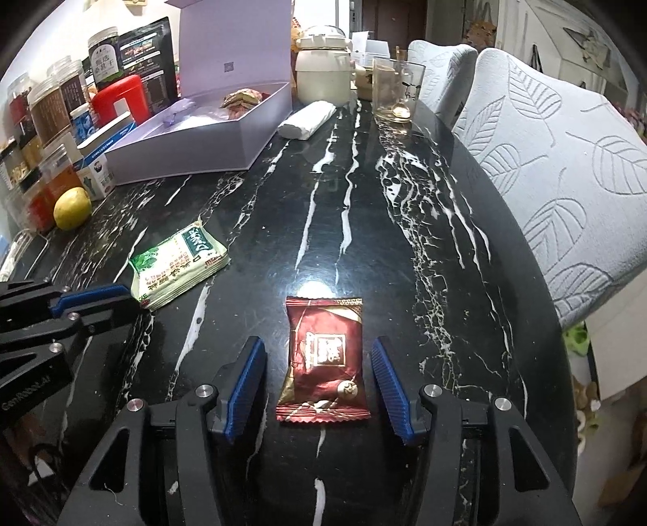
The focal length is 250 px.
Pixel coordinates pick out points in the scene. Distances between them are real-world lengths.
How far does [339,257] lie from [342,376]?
0.263ft

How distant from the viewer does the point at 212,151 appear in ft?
0.711

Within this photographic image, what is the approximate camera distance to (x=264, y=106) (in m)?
0.235

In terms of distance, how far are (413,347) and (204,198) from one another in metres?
0.211

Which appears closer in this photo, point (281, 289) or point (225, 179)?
point (281, 289)

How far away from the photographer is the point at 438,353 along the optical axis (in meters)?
0.121

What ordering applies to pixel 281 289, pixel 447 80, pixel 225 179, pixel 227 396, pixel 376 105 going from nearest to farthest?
pixel 227 396, pixel 281 289, pixel 225 179, pixel 376 105, pixel 447 80

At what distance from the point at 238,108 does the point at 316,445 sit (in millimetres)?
357

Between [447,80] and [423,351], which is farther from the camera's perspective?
[447,80]

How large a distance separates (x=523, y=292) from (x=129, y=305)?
0.271 m

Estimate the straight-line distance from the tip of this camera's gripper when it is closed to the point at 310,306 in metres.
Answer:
0.021

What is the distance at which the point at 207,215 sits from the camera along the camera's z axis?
19.2 cm

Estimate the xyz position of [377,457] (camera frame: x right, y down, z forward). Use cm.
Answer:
(2.7, 8.4, 9.1)

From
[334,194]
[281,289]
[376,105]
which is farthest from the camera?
[376,105]

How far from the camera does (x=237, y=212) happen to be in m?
0.193

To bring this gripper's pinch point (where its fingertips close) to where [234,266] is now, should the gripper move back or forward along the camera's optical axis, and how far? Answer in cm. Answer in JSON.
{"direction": "forward", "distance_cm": 3.0}

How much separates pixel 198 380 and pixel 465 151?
0.406 meters

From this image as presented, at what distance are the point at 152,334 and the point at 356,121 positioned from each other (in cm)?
37.1

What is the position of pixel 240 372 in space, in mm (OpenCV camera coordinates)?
(-30, 36, 86)

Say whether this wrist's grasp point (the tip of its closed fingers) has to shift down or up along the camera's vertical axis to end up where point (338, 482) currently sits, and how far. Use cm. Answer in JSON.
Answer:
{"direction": "down", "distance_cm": 5.7}

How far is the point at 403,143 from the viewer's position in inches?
11.01

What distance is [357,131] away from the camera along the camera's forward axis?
0.296m

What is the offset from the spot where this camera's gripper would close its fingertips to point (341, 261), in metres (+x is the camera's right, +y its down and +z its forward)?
(0.013, -0.046, 0.031)

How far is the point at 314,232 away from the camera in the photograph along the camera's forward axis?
0.176m

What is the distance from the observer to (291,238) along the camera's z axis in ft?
0.566

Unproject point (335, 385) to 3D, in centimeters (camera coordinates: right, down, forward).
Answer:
(0.7, 4.9, 10.4)

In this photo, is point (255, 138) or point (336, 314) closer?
point (336, 314)
